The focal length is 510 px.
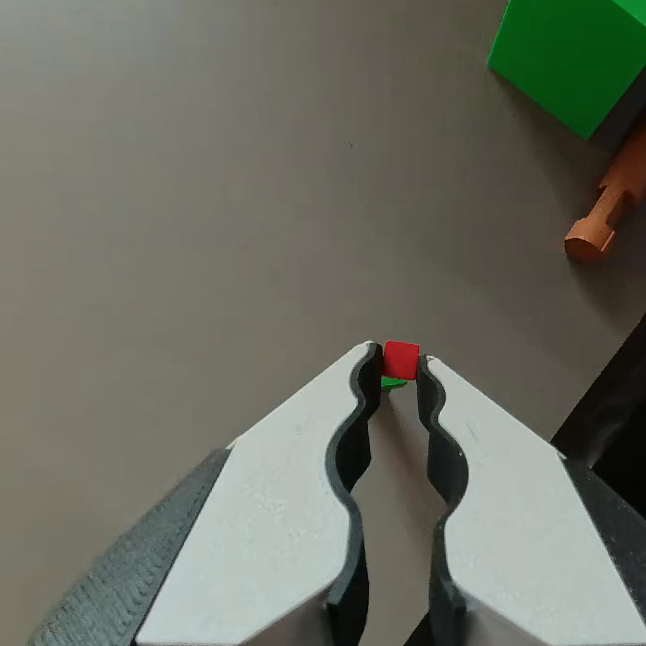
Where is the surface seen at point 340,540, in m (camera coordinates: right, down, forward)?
(0.003, 0.033, 0.074)

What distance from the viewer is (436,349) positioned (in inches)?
8.80

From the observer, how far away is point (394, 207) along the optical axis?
0.241 m

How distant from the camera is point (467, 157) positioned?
246mm

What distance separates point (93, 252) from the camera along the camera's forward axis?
0.240m

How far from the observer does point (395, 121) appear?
0.826 feet

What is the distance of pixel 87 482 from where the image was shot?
21.5 centimetres

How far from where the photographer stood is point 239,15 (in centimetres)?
26.6

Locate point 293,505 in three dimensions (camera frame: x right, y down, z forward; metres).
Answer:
(-0.004, 0.030, 0.083)

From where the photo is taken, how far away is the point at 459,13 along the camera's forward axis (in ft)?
0.868

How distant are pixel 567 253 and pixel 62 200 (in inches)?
8.62

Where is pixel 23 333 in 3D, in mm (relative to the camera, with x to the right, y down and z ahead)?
(-116, 8, 232)

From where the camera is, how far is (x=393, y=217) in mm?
240
